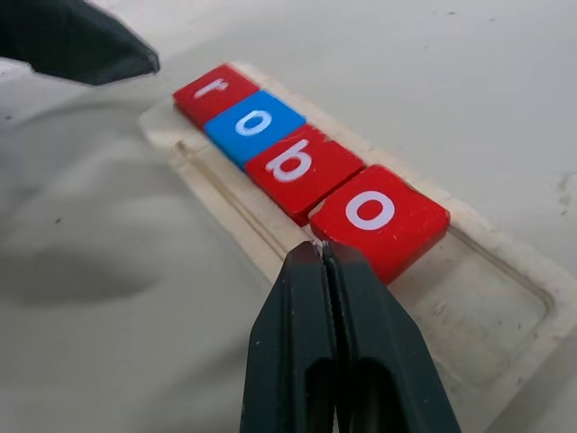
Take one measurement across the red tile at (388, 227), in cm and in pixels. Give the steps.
Physical size ~ 3.2 cm
Edges: (336, 191), (424, 252)
Apparent size = sqrt((424 - 336)**2 + (252 - 191)**2) = 107 px
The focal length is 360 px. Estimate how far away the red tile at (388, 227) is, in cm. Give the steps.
Distance = focal length * physical size / apparent size = 360 * 3.2 / 107 = 10.8 cm
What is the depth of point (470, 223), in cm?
10.6
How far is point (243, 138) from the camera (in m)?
0.14
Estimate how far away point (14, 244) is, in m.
0.14
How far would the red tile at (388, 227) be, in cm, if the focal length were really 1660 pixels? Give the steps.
Distance = focal length * physical size / apparent size = 1660 * 3.2 / 107 = 49.6 cm
